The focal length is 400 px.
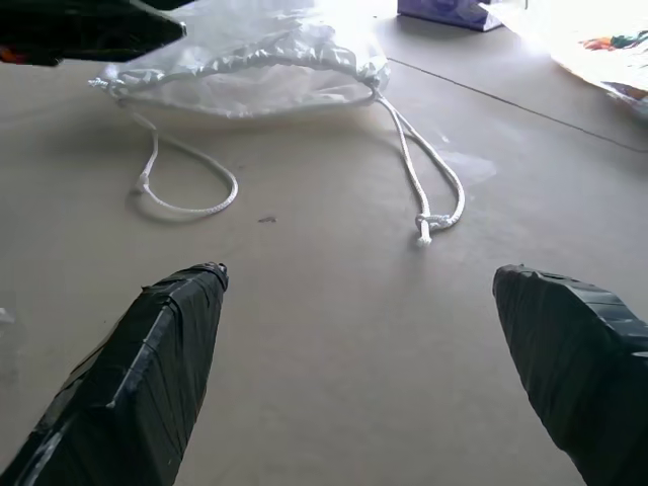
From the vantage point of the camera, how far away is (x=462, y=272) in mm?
167

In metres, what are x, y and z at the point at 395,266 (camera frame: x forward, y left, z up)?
(0.171, -0.033, -0.010)

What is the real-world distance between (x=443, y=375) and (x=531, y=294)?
58 millimetres

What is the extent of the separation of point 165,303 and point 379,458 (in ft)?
0.257

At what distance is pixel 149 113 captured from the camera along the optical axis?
0.276 metres

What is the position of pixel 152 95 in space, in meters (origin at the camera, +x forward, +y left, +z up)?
(0.256, 0.108, 0.095)

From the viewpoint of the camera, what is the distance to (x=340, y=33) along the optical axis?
0.263 m

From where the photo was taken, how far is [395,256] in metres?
0.176

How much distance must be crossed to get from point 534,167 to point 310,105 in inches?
5.60

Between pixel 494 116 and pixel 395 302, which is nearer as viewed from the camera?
pixel 395 302

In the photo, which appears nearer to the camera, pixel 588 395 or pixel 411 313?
pixel 588 395

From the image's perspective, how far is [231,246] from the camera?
182 millimetres

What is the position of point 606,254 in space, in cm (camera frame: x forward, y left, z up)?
(17.0, -12.4, -0.5)

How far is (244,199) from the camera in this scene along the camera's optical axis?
0.682 feet

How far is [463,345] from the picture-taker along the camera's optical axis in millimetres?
140

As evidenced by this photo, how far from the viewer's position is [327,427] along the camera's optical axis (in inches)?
4.69

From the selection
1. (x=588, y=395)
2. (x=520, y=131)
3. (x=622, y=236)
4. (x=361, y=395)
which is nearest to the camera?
(x=588, y=395)

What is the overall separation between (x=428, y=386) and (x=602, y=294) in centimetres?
7.0

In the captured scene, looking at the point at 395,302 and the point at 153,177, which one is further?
the point at 153,177

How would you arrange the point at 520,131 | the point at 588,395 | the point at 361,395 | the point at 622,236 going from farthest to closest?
the point at 520,131 → the point at 622,236 → the point at 361,395 → the point at 588,395

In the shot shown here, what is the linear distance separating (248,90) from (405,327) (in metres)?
0.193

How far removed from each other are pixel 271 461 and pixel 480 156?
0.656 feet

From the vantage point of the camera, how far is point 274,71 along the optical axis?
0.866 ft
